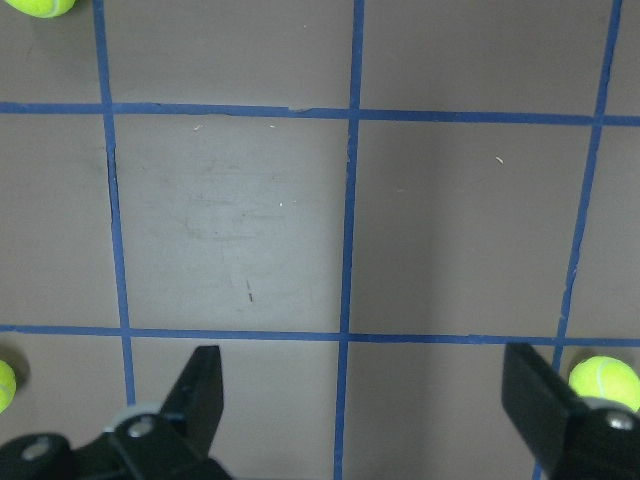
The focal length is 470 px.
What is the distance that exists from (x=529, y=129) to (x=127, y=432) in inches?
18.17

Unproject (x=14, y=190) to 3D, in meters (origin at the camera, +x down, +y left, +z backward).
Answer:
(-0.049, 0.320, -0.474)

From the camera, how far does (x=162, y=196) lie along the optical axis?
0.48 m

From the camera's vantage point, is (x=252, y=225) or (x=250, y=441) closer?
(x=252, y=225)

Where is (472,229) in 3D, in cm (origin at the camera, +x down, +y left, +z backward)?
(-0.9, -15.0, -48.7)

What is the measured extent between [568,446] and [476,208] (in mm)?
402

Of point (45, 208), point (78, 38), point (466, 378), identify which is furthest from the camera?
point (466, 378)

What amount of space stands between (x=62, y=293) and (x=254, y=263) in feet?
0.69

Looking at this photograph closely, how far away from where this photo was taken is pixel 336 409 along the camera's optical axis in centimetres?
54.2

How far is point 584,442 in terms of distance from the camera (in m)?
0.09

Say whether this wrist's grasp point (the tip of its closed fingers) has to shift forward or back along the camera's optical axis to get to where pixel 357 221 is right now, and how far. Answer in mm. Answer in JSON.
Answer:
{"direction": "forward", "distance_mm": 325}

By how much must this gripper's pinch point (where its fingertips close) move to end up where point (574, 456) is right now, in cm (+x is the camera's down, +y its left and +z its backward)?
(0.0, -3.2, 7.7)

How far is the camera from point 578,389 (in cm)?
49.8

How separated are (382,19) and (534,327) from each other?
360 millimetres

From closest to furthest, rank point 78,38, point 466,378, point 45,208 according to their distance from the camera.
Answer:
1. point 78,38
2. point 45,208
3. point 466,378

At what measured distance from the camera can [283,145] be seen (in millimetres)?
464

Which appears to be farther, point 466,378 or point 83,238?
point 466,378

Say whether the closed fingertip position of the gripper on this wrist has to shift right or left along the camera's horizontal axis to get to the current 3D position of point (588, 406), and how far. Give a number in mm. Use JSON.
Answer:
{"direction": "right", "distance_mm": 50}

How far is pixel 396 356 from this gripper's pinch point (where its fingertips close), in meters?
0.38

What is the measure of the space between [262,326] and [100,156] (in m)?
0.24

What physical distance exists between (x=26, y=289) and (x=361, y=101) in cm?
40.6

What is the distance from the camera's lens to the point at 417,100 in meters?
0.45

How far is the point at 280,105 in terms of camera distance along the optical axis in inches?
17.87

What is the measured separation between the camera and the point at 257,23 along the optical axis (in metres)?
0.43

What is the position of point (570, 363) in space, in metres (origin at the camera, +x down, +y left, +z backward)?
(0.142, -0.274, -0.528)

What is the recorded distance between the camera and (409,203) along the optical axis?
480 mm
